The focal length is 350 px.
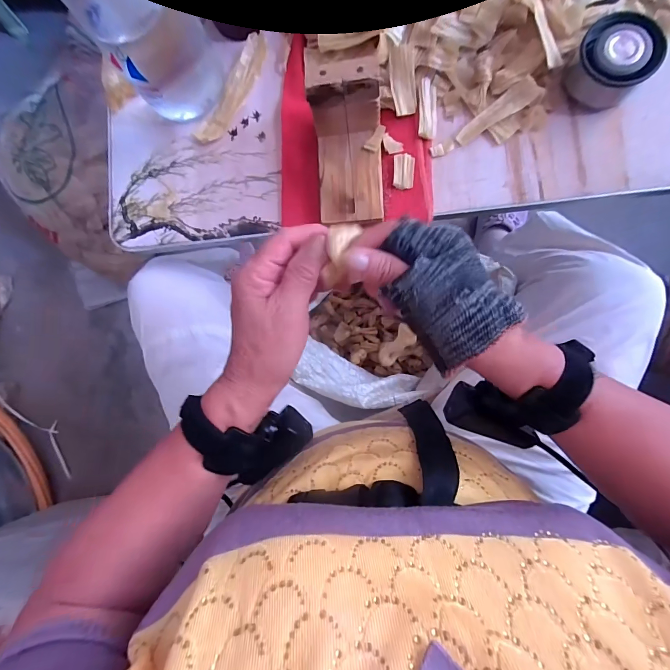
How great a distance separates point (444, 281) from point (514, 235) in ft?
1.639

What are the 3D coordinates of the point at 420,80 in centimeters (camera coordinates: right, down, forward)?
(8.2, -24.3, 33.6)

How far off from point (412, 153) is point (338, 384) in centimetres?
28.0

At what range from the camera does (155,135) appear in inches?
15.27

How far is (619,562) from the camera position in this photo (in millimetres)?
171

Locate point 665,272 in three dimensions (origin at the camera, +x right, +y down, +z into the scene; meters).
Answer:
(0.674, -0.128, 0.720)

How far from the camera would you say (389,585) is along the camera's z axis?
0.156 metres

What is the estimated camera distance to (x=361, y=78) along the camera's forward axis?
0.908 feet

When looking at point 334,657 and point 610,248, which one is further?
point 610,248

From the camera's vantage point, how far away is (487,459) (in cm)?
28.2

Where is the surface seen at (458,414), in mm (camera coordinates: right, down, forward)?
(98, 63, 281)

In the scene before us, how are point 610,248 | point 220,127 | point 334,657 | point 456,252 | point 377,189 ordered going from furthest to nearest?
point 610,248 > point 220,127 > point 377,189 > point 456,252 > point 334,657

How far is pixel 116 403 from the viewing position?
96.1 centimetres

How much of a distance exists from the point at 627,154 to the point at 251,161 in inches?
14.18

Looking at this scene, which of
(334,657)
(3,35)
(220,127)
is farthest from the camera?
(3,35)

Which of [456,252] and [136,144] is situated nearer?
[456,252]

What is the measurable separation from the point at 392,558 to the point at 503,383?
12.7 centimetres

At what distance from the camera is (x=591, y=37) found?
29.8cm

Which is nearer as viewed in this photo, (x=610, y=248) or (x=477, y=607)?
(x=477, y=607)

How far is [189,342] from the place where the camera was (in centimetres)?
39.4

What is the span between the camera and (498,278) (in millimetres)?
494

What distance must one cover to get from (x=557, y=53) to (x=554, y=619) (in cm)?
42.5

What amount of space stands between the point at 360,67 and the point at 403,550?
1.089ft
